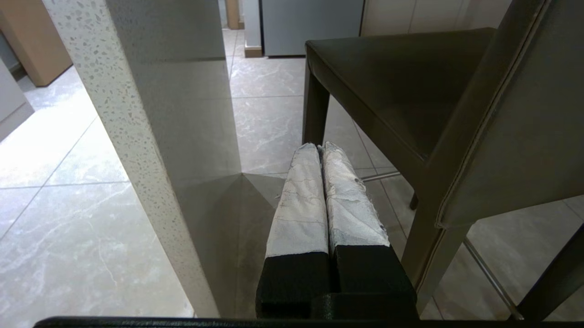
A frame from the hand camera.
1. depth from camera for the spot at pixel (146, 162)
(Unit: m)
Roughly 0.292 m.
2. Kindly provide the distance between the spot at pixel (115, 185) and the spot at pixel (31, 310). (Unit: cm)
Roughly 43.4 cm.
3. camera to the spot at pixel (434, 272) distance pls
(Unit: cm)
Roughly 32.3 cm.
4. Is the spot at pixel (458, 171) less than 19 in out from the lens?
Yes.
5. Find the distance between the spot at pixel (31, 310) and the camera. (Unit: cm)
Roughly 71.2 cm.
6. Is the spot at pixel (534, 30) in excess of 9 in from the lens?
No.
